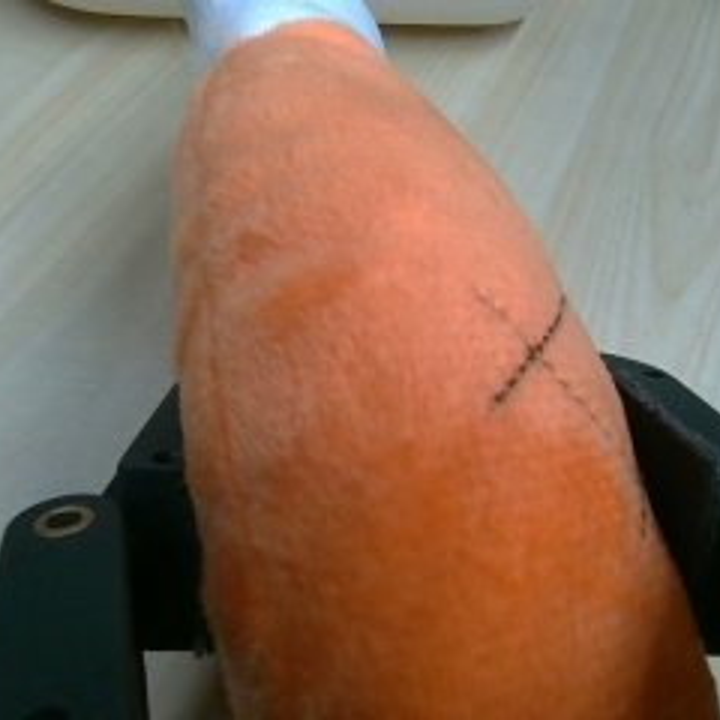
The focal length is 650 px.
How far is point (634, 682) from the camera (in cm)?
5.9
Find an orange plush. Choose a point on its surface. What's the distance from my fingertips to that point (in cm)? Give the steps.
Where the fingertips would meet: at (418, 403), depth ~ 11.4 cm
Orange plush: at (439, 577), depth ~ 5.6 cm
Ahead = object depth - fingertip depth = 5.6 - 11.4 = -5.8 cm
Right of the fingertips ~ -0.3 cm
Down from the fingertips ~ 1.1 cm
Distance = sqrt(ahead**2 + right**2 + down**2) = sqrt((-5.8)**2 + (-0.3)**2 + 1.1**2) = 5.9 cm
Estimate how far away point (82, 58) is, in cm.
16.2
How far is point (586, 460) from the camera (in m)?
0.064
